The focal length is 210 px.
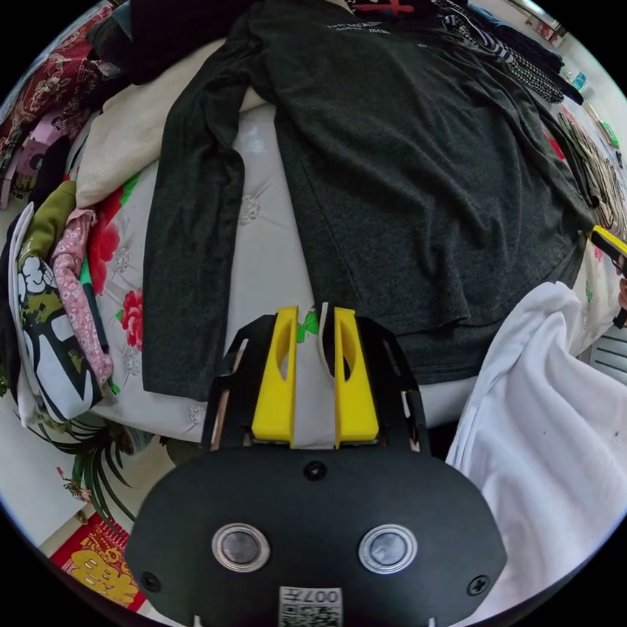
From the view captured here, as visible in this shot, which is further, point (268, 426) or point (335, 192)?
point (335, 192)

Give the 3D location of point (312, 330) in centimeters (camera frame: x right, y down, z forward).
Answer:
(-0.1, 1.6, 20.4)

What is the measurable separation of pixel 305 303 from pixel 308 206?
9.7 cm

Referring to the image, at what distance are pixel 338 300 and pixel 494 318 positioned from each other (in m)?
0.178

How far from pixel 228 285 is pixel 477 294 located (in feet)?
0.874

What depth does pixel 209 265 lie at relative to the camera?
0.205m

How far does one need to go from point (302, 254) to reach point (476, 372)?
0.231 metres

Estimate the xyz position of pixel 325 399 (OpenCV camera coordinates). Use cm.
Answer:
(1.2, 9.0, 20.6)

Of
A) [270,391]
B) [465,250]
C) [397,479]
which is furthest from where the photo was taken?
[465,250]

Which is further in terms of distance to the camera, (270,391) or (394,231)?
(394,231)

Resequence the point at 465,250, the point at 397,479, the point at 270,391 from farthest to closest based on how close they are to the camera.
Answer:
the point at 465,250
the point at 270,391
the point at 397,479

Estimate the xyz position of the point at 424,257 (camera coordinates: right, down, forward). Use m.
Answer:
(0.110, -0.056, 0.183)

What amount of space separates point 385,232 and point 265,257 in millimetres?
123

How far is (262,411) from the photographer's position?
6.7cm

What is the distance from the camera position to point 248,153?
19.7 centimetres

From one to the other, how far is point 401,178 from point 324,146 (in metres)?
0.088

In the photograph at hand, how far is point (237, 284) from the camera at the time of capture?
20.9 centimetres

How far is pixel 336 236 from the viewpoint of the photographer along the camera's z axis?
7.57 inches

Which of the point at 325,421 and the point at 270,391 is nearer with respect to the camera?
the point at 270,391

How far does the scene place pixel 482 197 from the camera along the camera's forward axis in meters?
0.168

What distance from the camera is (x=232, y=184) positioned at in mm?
196

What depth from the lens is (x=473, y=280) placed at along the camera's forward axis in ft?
0.585

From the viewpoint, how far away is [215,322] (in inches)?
8.18
